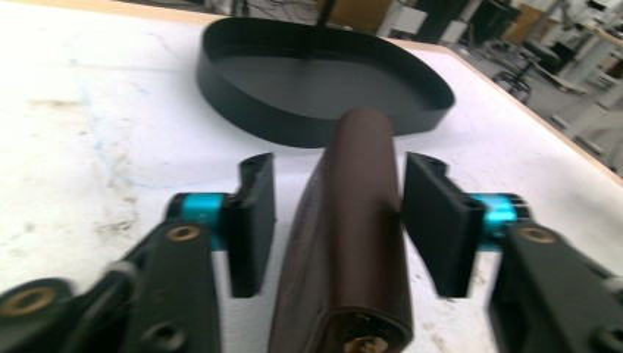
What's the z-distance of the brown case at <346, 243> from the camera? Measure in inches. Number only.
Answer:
3.5
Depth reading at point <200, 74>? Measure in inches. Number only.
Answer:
9.7
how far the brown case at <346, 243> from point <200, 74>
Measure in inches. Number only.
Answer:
8.2
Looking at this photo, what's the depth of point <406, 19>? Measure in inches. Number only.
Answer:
82.7
